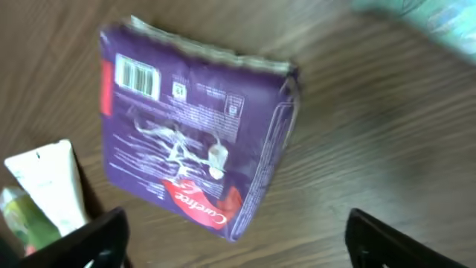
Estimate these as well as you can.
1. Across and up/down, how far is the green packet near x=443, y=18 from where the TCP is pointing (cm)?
11.5cm right, 7.4cm up.
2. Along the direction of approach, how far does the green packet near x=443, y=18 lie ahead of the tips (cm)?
7.7cm.
